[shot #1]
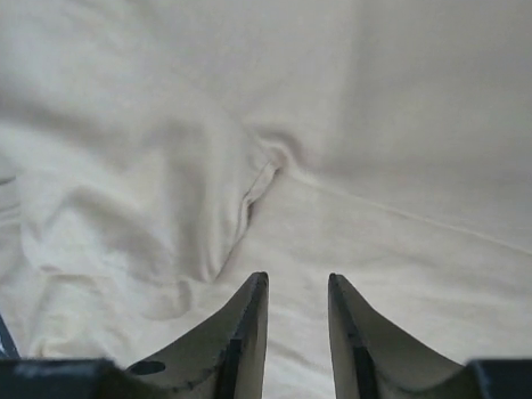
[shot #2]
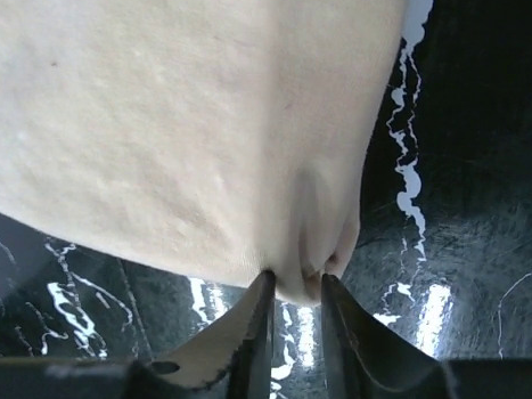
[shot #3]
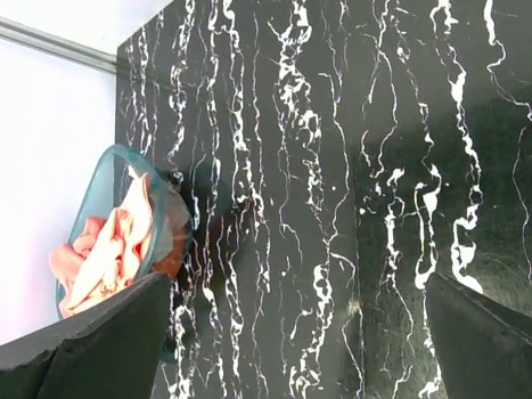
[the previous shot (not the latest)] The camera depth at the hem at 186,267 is 0.170 metres.
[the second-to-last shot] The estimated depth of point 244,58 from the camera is 0.127 metres.
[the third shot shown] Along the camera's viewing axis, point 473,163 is 0.395 metres out.
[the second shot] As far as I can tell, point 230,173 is 0.146 metres from the camera.
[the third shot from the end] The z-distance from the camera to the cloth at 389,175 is 0.189 metres.
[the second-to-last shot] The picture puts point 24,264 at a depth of 0.260 metres.
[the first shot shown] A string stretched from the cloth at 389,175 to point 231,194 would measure 0.082 metres.
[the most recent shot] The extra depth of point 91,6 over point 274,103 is 0.255 metres.
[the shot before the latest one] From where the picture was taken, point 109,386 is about 0.033 metres away.
